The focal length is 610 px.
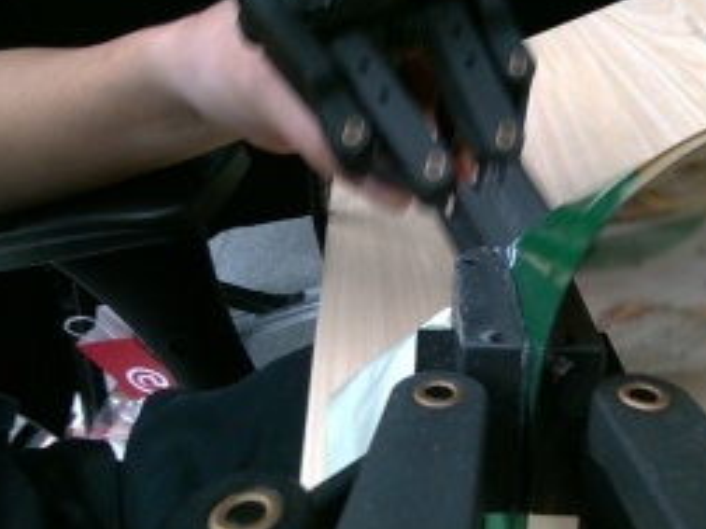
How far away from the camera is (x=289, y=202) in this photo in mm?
1370

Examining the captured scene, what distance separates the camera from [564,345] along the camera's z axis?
77 millimetres

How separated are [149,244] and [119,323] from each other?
2.844ft

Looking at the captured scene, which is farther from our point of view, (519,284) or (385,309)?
(385,309)

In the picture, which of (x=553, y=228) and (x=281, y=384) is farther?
(x=281, y=384)

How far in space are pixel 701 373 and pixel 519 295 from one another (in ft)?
0.480

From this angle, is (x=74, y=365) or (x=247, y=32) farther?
(x=74, y=365)

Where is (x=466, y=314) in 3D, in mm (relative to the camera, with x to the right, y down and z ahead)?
(16, 7, 83)

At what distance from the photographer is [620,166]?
0.289 m

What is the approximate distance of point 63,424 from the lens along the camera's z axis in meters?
1.371

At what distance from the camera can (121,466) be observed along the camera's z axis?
0.345 meters

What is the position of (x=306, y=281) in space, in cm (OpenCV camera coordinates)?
(-10.2, 3.9, 146.9)

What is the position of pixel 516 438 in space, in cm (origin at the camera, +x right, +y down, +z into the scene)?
(2.1, 2.2, 7.6)

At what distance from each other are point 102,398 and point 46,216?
1071 mm

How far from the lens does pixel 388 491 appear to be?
5.6 centimetres

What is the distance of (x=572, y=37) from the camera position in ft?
1.343

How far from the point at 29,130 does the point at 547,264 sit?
0.334m

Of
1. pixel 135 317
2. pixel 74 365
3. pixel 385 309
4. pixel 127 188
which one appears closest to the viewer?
pixel 385 309

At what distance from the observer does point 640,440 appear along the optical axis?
0.190ft

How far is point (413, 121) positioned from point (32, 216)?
0.315m

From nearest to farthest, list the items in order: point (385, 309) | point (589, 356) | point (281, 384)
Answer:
1. point (589, 356)
2. point (385, 309)
3. point (281, 384)

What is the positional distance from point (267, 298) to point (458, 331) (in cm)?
139.9

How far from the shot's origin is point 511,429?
0.248 feet
